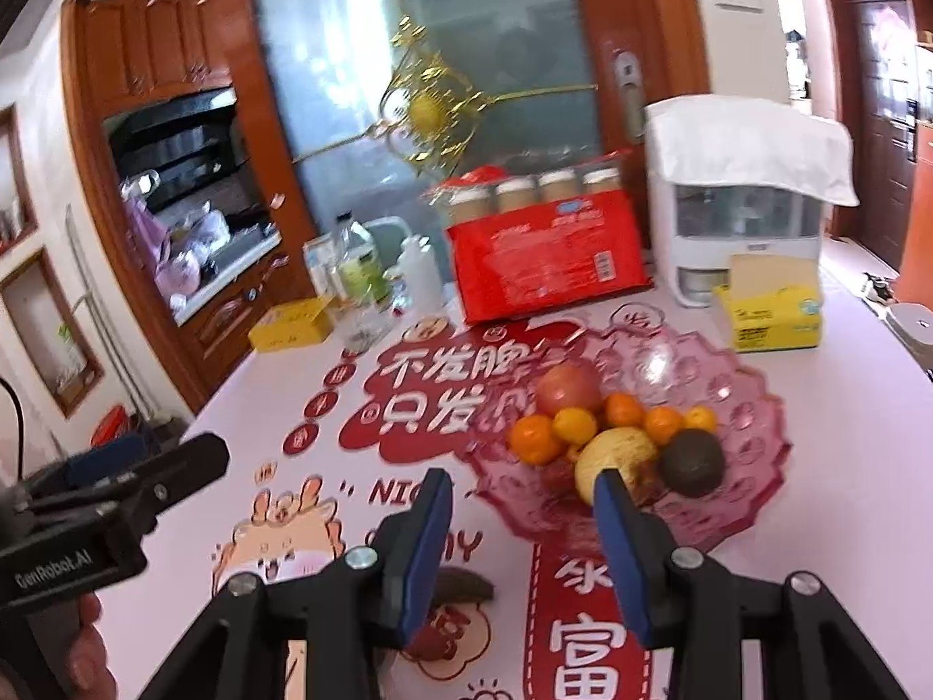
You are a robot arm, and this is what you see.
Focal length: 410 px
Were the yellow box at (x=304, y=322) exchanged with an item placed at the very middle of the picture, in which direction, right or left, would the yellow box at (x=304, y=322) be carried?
right
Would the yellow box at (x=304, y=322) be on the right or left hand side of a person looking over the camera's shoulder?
left
